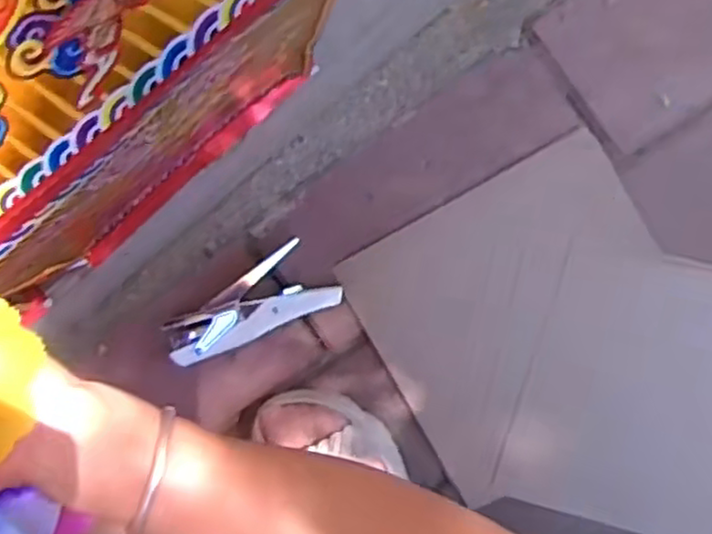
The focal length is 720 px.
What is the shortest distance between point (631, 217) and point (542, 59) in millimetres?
156

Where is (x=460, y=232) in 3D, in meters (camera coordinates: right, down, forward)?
(0.090, -0.030, 0.685)

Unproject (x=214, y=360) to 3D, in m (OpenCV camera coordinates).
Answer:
(-0.135, 0.089, 0.675)

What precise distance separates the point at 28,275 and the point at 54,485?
7.25 inches

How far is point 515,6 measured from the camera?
671 mm

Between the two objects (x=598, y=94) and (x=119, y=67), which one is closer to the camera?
(x=119, y=67)

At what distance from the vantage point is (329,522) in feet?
1.052

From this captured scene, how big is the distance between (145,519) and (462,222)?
445 mm

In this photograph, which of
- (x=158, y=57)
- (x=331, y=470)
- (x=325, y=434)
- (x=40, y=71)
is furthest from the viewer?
(x=325, y=434)

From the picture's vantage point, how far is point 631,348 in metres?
0.688

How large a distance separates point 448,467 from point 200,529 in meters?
0.409

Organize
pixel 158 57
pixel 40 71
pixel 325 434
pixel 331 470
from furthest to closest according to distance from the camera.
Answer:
pixel 325 434
pixel 331 470
pixel 158 57
pixel 40 71

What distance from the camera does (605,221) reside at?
0.684m

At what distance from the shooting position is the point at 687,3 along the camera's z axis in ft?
2.200

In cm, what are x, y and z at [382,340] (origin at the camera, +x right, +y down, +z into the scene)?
(2.1, 6.8, 68.0)

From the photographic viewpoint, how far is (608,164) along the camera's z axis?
26.84 inches

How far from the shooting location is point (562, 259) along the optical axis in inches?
26.99

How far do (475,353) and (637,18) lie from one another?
1.019 ft

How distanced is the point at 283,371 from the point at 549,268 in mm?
255

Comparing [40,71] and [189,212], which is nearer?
[40,71]

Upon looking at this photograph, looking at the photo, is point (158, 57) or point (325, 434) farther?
point (325, 434)

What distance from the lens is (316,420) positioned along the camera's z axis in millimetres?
640

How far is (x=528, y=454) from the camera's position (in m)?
0.689
